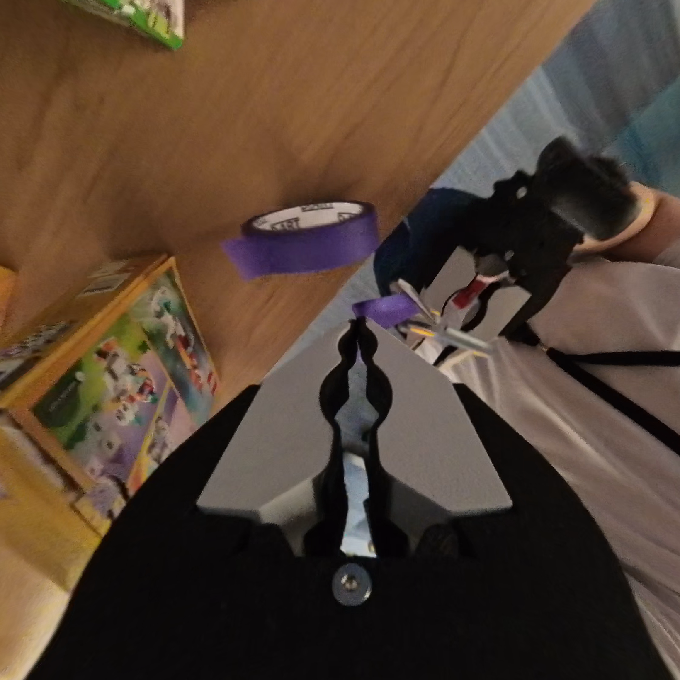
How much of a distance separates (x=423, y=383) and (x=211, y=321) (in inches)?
10.77

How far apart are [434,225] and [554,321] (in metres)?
0.198

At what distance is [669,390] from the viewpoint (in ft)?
0.984

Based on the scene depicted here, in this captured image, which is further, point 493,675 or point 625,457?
point 625,457

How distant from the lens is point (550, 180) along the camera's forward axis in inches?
6.23

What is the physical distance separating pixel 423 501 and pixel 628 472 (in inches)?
15.10

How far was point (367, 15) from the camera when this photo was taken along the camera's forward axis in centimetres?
22.9

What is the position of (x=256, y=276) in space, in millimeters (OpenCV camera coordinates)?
(-52, -39, 217)

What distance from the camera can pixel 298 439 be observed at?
0.259ft

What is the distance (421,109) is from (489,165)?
4.492 ft

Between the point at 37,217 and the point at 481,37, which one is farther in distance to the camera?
the point at 37,217

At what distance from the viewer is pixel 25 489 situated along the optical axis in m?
0.138

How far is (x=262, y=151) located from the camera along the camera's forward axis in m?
0.261

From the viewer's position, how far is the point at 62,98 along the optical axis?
0.770ft

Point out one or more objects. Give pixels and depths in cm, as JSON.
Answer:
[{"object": "white shirt", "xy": [605, 409], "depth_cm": 33.8}, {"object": "scissors", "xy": [437, 329], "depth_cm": 25.9}, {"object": "purple tape roll", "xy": [308, 234], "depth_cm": 17.8}, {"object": "wooden table", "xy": [179, 139], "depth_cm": 25.3}, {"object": "green box", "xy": [114, 1], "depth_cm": 14.5}]

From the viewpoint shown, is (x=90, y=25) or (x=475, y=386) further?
(x=475, y=386)

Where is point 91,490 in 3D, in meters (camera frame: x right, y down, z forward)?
(-0.114, 0.070, 0.159)

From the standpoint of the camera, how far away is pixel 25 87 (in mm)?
231
